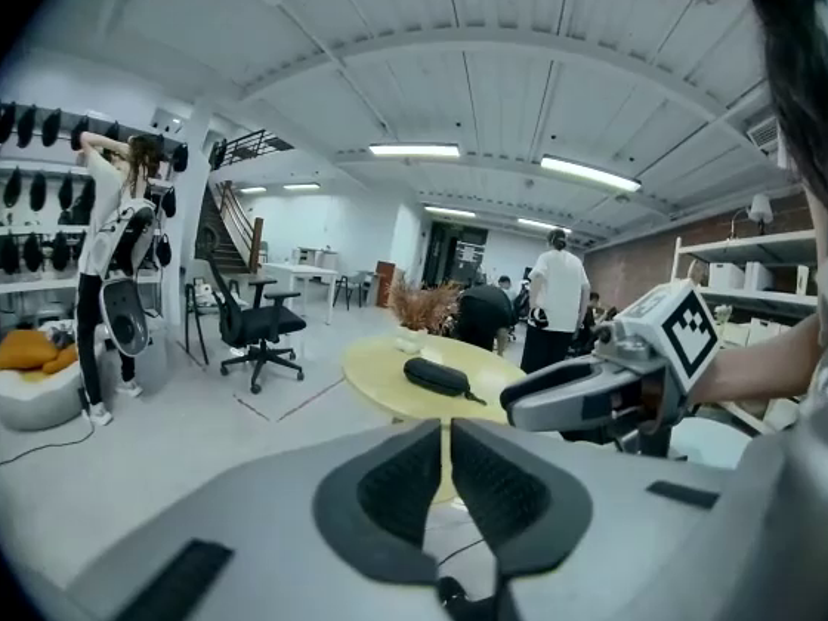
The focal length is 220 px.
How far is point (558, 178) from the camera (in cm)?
271.6
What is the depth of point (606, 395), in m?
0.133
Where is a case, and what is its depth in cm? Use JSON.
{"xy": [433, 374], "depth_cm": 50.4}
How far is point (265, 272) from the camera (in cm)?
218.7
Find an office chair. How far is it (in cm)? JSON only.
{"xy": [260, 327], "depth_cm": 121.9}
